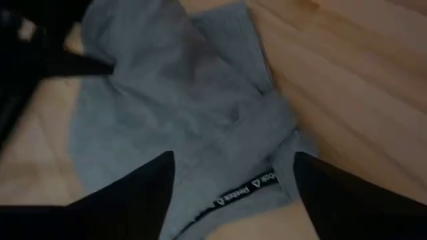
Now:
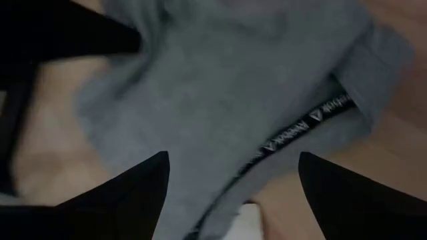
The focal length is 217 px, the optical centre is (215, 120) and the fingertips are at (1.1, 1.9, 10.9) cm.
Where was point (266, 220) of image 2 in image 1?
out of view
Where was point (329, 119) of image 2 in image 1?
[263, 188]
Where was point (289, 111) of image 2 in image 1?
[236, 180]
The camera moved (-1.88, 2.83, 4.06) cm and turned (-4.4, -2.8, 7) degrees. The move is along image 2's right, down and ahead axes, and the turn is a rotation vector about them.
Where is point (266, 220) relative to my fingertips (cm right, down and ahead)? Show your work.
Same point in image 1: out of view, so can't triangulate
Depth: about 15.7 cm
Right of the camera = (x - centre x) * depth / focal length = (266 - 215) * 15.7 / 217 = 3.7 cm
Down from the camera = (y - centre y) * depth / focal length = (220 - 120) * 15.7 / 217 = 7.2 cm
From the fingertips = (right, down, depth) - fingertips = (3.7, 7.2, 15.7) - (1.1, 1.9, 10.9) = (2.6, 5.3, 4.8) cm
If I closed now, would that point be between the fingertips? no
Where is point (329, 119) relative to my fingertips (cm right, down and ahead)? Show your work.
Same point in image 1: (263, 188)
Lens distortion: small
Corrected for the turn = (263, 188) rotated by (4.4, 2.8, -7) degrees = (280, 164)
Disparity in x = 280 - 329 = -49 px
Pixels from centre = 280 - 215 = 65 px
Depth = (focal length * move right - pixels from centre * move ahead) / disparity = (217 * (-1.88) - 65 * 4.06) / (-49) = (-407.96 - 263.9) / (-49) = -671.86 / (-49) = 13.7 cm
Right of the camera = (x - centre x) * depth / focal length = (329 - 215) * 13.7 / 217 = 7.2 cm
Down from the camera = (y - centre y) * depth / focal length = (119 - 120) * 13.7 / 217 = -0.1 cm
From the fingertips = (right, down, depth) - fingertips = (7.2, -0.1, 13.7) - (1.1, 1.9, 10.9) = (6.1, -2.0, 2.8) cm
If I closed now, would that point be between the fingertips? no
